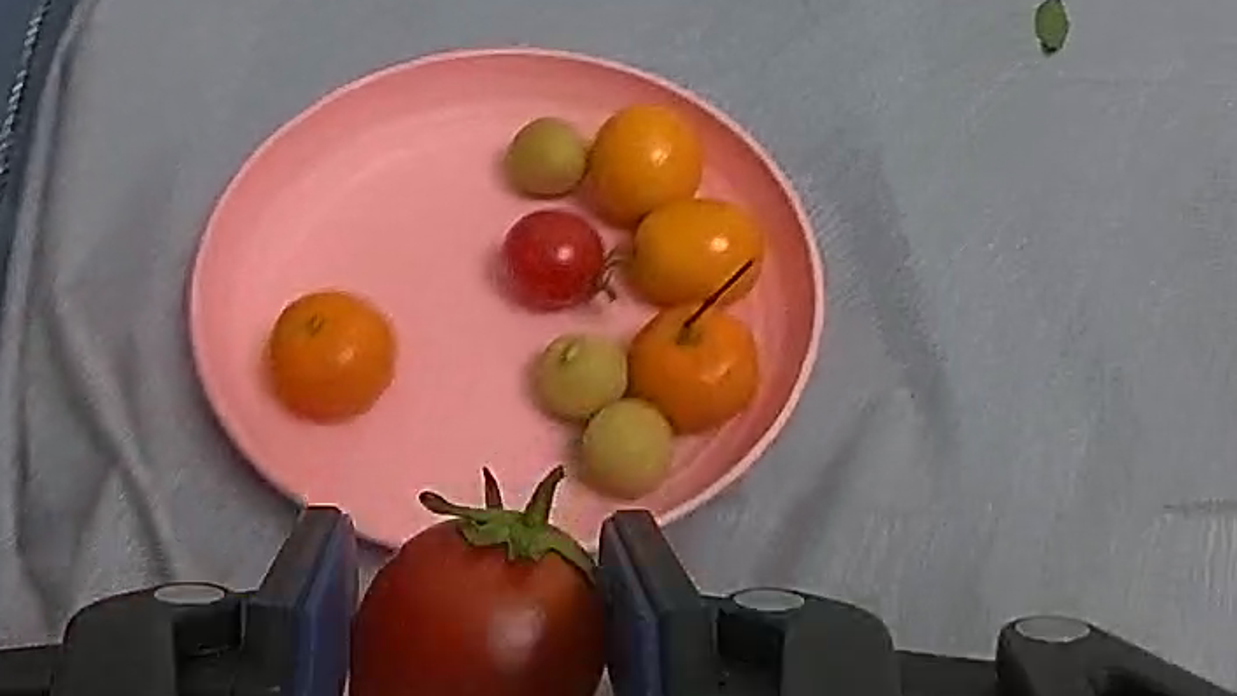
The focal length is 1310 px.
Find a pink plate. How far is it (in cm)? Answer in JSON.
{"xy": [307, 193], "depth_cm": 44.9}
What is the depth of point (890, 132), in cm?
46.9
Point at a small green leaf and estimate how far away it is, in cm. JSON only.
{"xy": [1052, 23], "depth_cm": 49.9}
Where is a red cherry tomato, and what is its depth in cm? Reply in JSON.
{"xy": [554, 260], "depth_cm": 40.9}
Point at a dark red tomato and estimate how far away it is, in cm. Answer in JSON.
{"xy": [477, 665], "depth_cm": 12.8}
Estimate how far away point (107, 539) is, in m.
0.359
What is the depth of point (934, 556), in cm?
36.2
